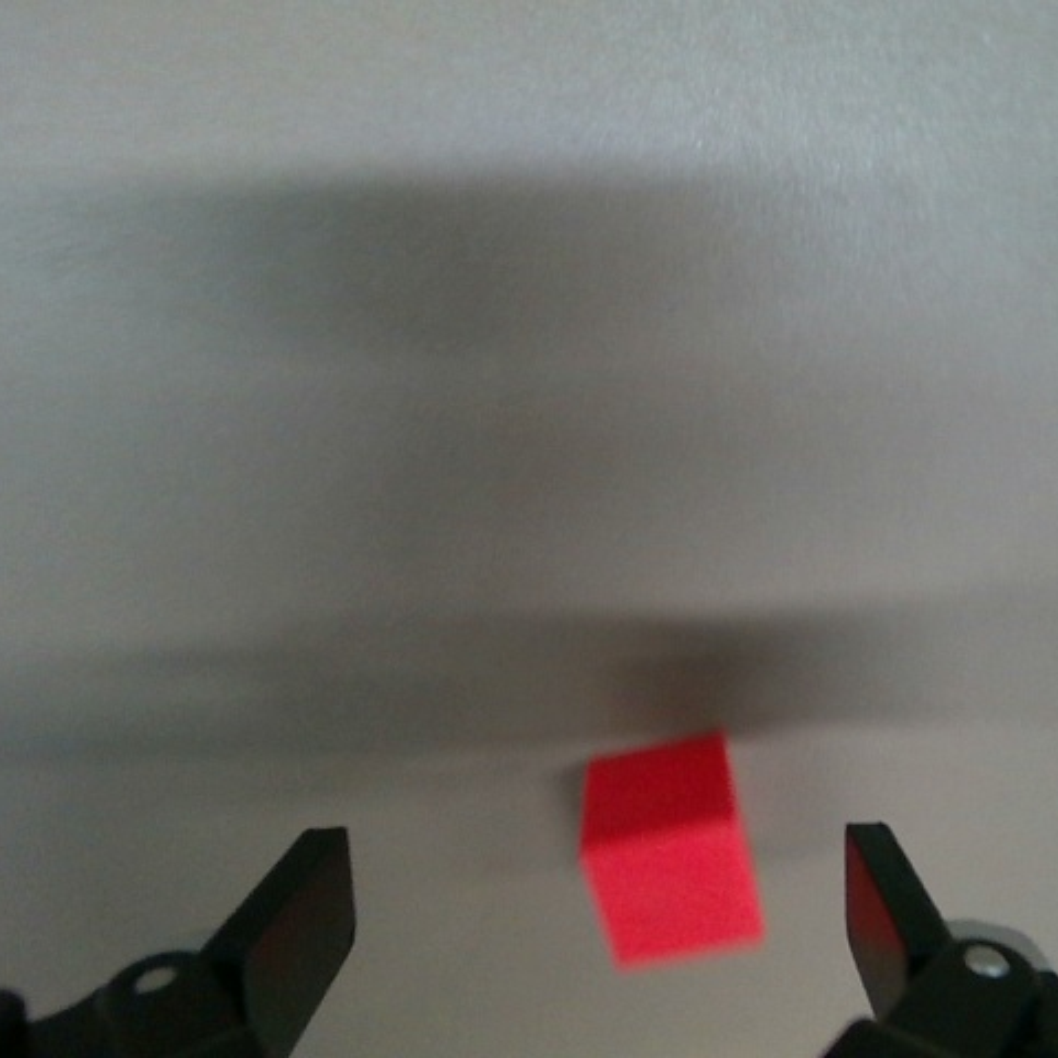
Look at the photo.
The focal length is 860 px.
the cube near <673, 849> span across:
4 cm
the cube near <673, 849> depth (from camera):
18 cm
